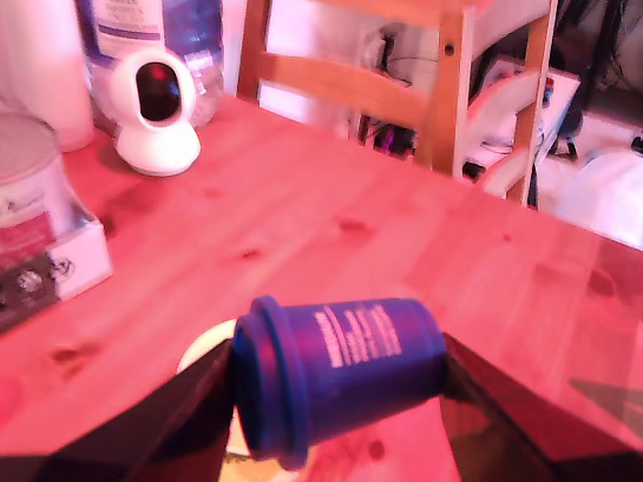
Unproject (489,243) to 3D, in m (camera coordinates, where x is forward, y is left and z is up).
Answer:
(0.520, -0.163, -0.002)

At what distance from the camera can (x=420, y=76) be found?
145.9cm

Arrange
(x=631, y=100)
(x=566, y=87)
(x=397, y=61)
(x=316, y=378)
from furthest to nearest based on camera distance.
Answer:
(x=631, y=100), (x=566, y=87), (x=397, y=61), (x=316, y=378)

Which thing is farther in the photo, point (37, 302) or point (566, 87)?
point (566, 87)

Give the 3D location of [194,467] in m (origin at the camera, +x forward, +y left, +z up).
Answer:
(0.096, 0.023, -0.041)

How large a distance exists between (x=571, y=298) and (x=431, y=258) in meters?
0.124

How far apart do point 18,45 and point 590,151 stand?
7.704ft

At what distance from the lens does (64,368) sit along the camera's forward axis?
357 mm

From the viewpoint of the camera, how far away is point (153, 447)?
0.265 feet

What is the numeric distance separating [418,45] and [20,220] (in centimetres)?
127.8

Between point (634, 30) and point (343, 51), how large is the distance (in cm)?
232.3

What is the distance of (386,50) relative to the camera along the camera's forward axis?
1.406 metres

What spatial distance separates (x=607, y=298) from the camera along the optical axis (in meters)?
0.477

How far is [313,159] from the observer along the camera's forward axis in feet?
1.992

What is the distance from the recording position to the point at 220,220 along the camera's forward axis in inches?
19.65

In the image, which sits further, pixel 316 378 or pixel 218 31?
pixel 218 31

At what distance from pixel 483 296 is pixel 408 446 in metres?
0.167

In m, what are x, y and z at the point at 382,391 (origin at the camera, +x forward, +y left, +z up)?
(0.110, -0.013, -0.031)

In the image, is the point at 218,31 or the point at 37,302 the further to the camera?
the point at 218,31

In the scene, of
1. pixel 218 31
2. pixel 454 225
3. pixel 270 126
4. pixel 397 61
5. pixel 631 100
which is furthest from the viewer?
pixel 631 100

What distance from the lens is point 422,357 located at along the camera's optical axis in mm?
114

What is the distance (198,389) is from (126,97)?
0.455 meters

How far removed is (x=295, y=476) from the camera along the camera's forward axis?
0.900 ft
